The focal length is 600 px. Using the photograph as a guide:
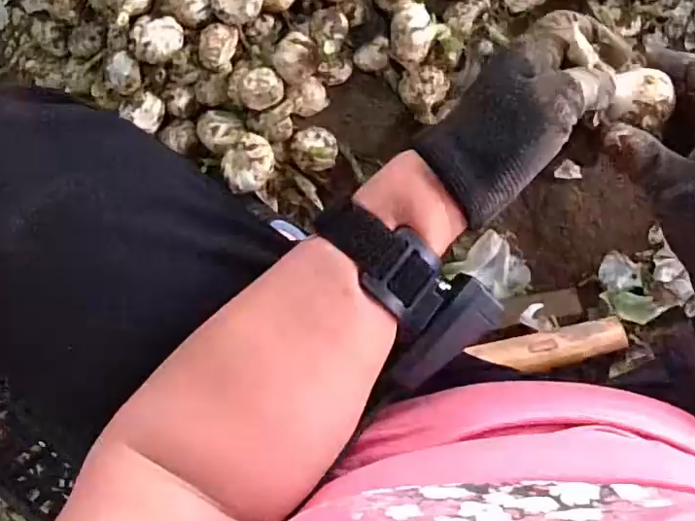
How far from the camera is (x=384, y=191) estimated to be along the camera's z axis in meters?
0.280

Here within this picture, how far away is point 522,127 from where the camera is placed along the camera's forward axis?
0.866 ft

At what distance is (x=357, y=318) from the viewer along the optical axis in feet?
0.904

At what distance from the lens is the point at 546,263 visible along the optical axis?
0.643m

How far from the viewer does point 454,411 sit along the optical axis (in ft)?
1.018

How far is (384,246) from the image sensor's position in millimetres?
278

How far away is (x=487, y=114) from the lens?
270mm

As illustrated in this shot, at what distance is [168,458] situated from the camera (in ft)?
0.852

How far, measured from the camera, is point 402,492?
0.219 meters

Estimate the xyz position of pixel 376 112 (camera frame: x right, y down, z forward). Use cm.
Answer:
(2.8, -15.2, 61.0)

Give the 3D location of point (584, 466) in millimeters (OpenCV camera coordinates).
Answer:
(101, 97, 246)

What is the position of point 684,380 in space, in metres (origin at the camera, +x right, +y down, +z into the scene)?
(0.205, 0.081, 0.328)

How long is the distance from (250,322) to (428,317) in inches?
3.59
